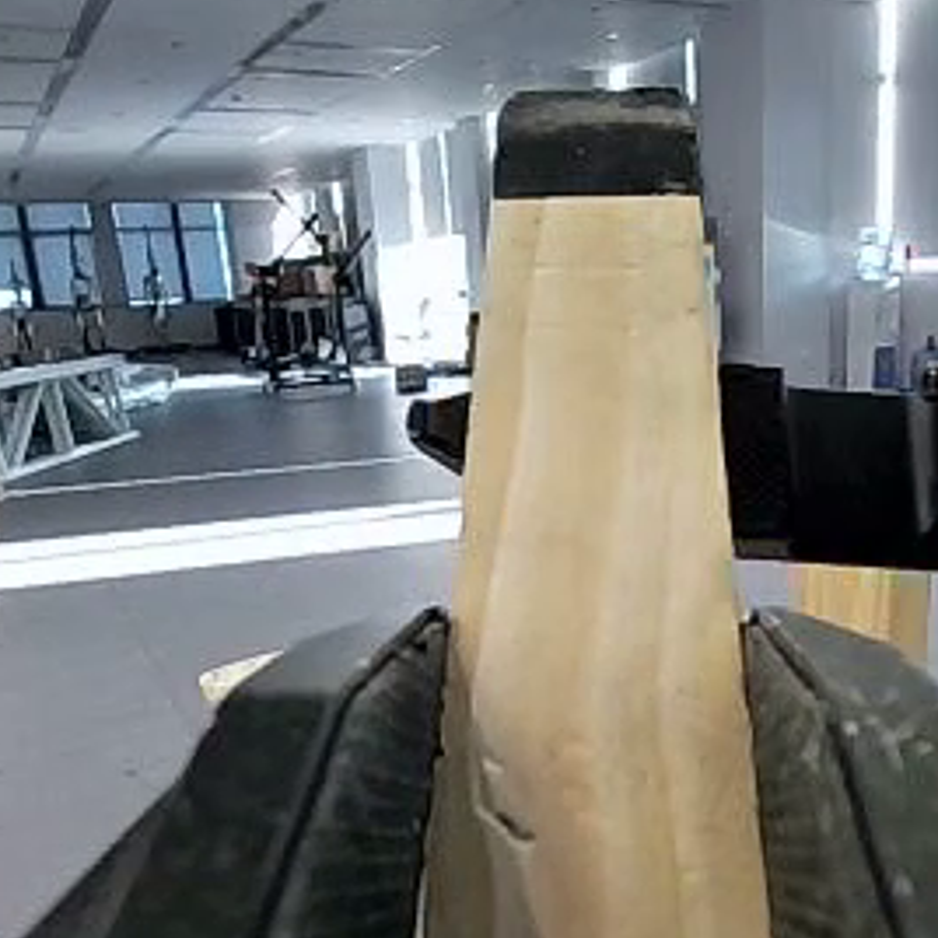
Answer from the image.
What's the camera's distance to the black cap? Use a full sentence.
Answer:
Judging by eye, the black cap is 5 inches from the camera.
